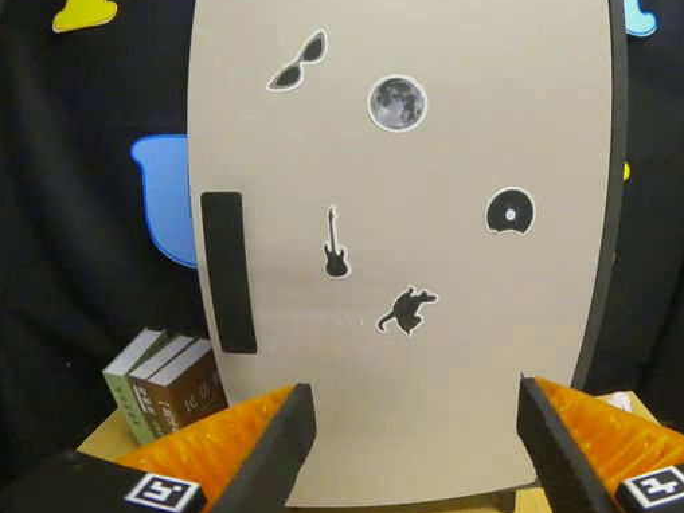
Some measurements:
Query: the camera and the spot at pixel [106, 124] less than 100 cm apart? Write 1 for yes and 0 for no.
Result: 1
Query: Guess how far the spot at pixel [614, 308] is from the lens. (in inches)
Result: 32.0 in
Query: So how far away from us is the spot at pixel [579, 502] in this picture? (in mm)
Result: 74 mm
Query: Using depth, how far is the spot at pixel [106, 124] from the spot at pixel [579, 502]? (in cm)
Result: 84.3 cm
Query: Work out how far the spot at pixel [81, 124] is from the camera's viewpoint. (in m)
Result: 0.685 m
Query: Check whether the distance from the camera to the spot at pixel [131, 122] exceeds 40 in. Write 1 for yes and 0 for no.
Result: 0
